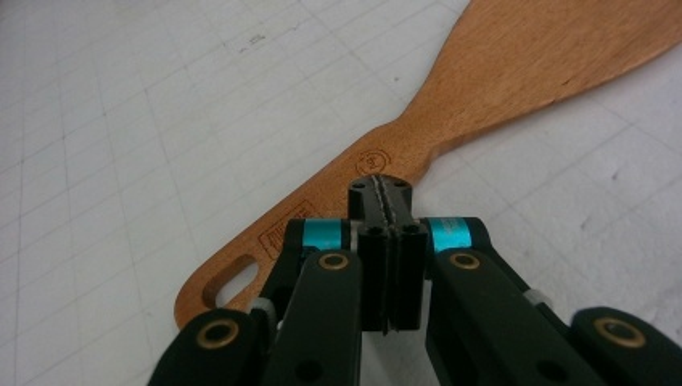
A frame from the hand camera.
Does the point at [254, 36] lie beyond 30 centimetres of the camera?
no

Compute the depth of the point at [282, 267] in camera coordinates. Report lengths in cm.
7.5 centimetres

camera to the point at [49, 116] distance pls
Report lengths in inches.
7.6 inches

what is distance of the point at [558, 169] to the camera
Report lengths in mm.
108 millimetres

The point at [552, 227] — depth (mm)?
100 millimetres

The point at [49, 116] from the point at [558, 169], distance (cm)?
24.8 centimetres

